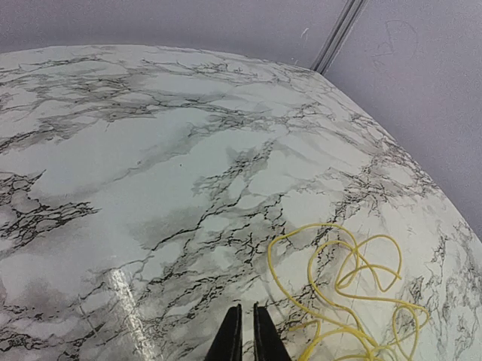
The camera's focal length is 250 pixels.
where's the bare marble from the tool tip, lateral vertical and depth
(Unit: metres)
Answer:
Left: 0.072 m, then up: 0.022 m, then forward: 0.119 m
